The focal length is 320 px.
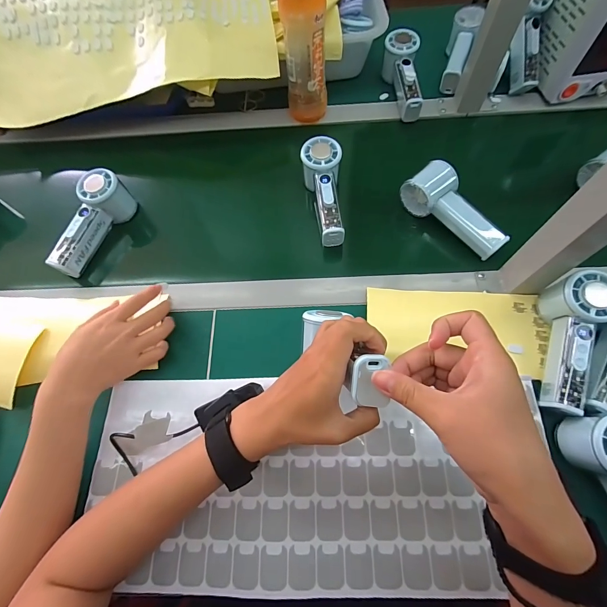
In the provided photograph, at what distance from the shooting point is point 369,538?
30.5 centimetres

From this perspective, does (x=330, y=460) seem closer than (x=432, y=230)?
Yes

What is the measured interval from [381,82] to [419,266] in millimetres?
469

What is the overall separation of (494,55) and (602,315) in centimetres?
39.4

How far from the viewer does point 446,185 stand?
0.43 m

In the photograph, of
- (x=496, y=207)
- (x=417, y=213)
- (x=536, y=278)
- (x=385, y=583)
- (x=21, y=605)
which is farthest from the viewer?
(x=496, y=207)

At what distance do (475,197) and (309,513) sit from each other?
817 mm

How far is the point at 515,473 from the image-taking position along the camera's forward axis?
0.17 m

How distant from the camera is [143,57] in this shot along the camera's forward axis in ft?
1.64

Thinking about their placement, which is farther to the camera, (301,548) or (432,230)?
(432,230)

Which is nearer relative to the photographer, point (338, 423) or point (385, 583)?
point (338, 423)

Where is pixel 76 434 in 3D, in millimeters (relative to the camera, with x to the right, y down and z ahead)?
(-238, 137, 336)

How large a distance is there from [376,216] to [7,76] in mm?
980

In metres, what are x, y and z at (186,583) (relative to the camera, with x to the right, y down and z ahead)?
(-0.110, 0.265, 0.299)

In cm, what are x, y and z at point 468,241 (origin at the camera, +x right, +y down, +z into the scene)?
(22.2, -8.3, 42.8)

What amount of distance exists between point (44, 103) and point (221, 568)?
0.69m

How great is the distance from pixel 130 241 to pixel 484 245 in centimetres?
52.9

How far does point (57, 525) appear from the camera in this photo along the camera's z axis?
310 mm

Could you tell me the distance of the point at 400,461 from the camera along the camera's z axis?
0.33m

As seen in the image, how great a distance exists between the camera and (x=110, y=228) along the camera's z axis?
48.9 cm

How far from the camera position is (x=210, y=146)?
683mm

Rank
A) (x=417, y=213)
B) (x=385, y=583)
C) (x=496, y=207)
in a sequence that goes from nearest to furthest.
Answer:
1. (x=385, y=583)
2. (x=417, y=213)
3. (x=496, y=207)

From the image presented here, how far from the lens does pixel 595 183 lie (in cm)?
27.1
